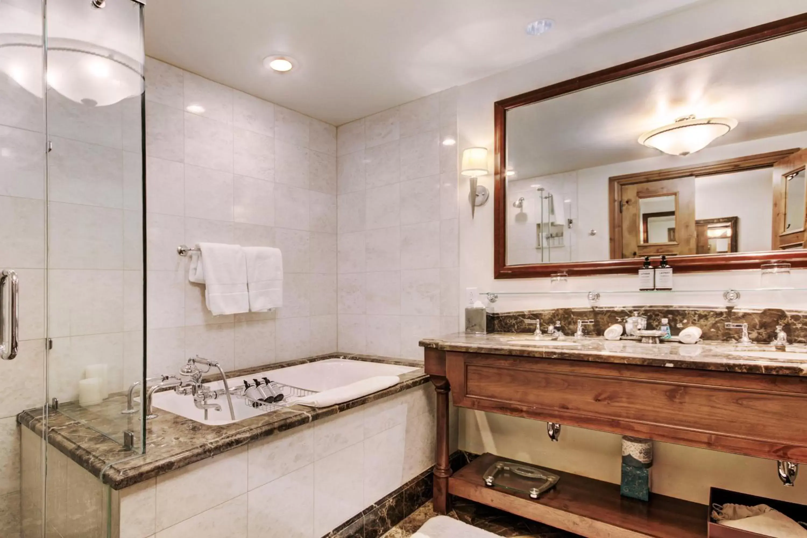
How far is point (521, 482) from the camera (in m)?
2.06
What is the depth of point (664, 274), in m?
1.85
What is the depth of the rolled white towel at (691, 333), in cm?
172.9
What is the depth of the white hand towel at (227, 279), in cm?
235.4
